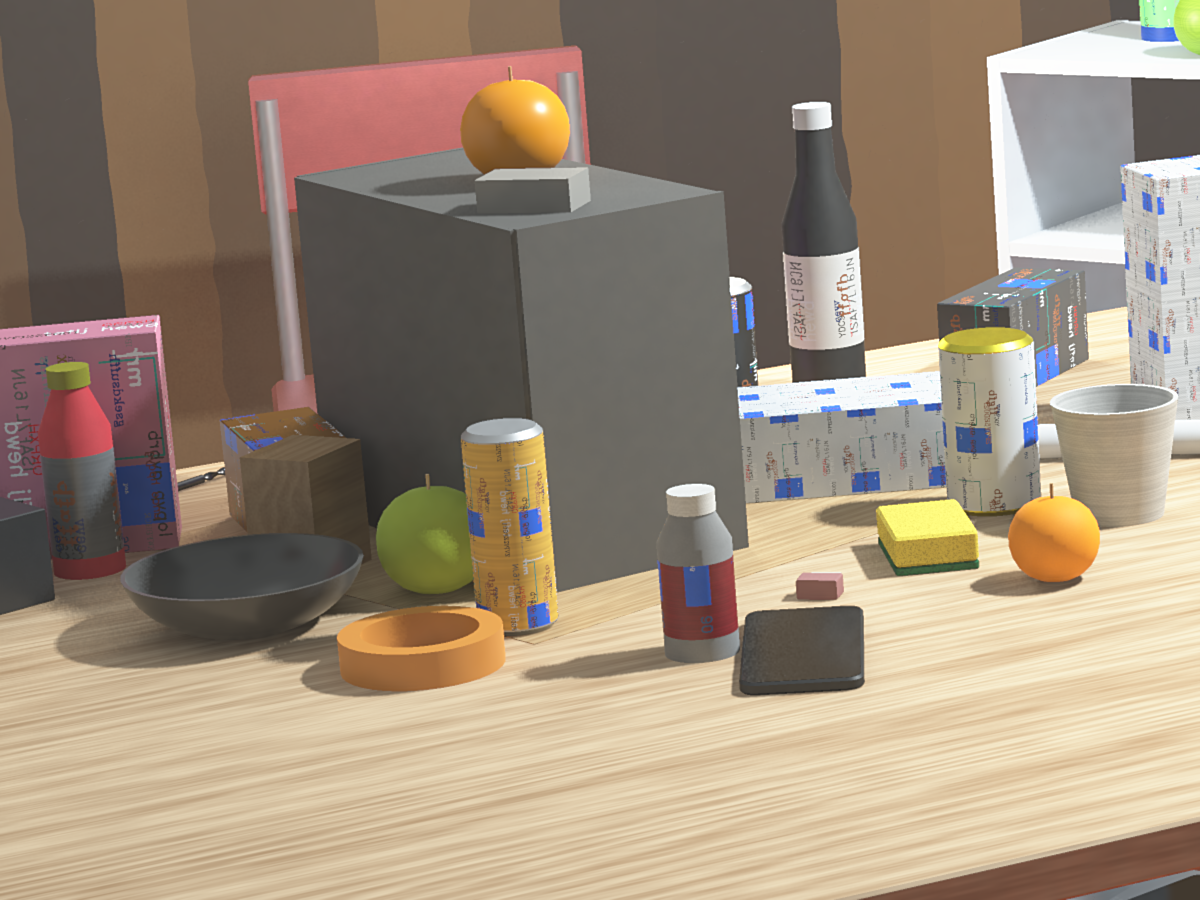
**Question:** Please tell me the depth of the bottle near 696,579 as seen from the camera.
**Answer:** The depth is 240 centimetres.

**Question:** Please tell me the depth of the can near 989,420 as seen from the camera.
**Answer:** The depth is 267 centimetres.

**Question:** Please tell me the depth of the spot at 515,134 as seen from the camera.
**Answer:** The depth is 266 centimetres.

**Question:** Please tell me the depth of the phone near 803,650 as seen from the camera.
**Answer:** The depth is 239 centimetres.

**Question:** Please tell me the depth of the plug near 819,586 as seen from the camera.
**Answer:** The depth is 252 centimetres.

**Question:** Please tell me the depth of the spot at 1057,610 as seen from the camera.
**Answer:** The depth is 246 centimetres.

